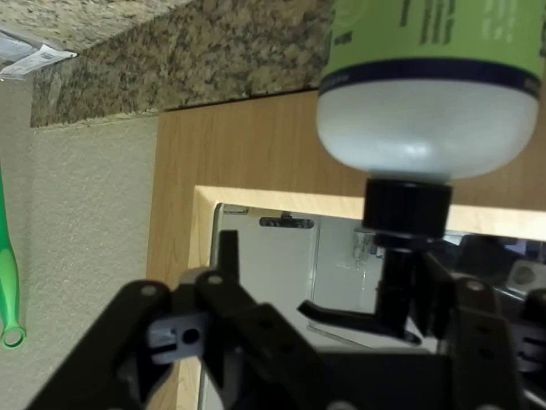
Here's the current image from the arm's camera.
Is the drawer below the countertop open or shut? The drawer is open.
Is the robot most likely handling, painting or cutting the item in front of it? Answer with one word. Handling
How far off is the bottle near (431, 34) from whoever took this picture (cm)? 11.4
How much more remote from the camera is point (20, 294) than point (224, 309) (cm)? 47.6
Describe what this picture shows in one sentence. A black robotic gripper is near a translucent white bottle with a green label and a black cap, above an open wooden drawer under a speckled stone countertop.
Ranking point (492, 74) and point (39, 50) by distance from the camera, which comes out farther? point (39, 50)
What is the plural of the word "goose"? The plural of "goose" is "geese".
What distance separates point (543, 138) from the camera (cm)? 16.1
